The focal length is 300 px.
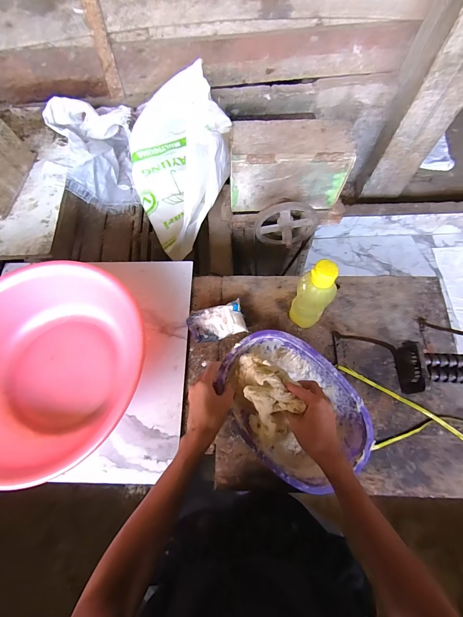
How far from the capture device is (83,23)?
1.167 metres

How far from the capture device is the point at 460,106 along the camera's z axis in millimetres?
1340

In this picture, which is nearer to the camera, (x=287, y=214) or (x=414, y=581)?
(x=414, y=581)

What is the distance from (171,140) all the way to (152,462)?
115.2 cm

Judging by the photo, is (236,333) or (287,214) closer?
(236,333)

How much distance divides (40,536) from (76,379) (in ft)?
3.609

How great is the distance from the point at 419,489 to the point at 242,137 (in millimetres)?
924

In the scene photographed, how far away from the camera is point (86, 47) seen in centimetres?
122.9

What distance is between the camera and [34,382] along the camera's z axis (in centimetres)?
66.2

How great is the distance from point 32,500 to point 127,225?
1.223m

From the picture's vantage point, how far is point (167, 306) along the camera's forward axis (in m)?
0.730

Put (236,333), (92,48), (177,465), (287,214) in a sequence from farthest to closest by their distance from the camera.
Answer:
(92,48) > (287,214) > (236,333) > (177,465)

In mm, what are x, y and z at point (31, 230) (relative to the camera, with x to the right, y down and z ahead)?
(-700, -273, 1060)

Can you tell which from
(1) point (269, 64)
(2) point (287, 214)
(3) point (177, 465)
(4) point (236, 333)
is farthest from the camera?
(1) point (269, 64)

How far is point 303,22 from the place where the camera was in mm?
1229

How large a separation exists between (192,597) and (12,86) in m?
1.895

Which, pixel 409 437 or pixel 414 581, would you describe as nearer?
pixel 414 581

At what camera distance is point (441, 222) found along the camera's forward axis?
171.1cm

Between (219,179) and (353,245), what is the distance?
3.488 ft

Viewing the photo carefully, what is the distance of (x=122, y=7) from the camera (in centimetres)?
113.9

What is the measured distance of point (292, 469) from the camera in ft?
1.818

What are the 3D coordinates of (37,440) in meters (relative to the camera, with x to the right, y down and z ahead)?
(-0.401, 0.272, 0.624)

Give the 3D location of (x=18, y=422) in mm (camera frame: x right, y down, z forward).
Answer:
(-444, 238, 630)
